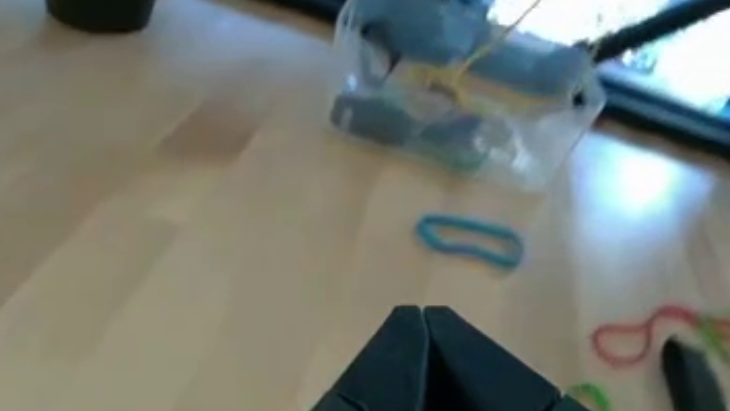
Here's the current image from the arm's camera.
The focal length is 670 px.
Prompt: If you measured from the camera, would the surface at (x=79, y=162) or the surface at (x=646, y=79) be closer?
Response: The surface at (x=79, y=162)

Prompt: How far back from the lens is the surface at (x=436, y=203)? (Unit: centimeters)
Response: About 46.3 cm

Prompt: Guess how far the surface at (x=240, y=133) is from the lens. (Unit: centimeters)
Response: About 46.8 cm

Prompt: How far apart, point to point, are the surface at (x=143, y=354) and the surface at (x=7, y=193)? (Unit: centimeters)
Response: About 13.3 cm

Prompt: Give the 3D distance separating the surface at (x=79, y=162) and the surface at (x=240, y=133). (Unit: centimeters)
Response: About 11.4 cm

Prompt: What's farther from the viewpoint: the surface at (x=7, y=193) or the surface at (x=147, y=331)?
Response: The surface at (x=7, y=193)

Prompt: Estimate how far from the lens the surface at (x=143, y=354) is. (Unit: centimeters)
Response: About 29.7 cm

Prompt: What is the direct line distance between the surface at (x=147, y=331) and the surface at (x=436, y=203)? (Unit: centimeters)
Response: About 22.4 cm

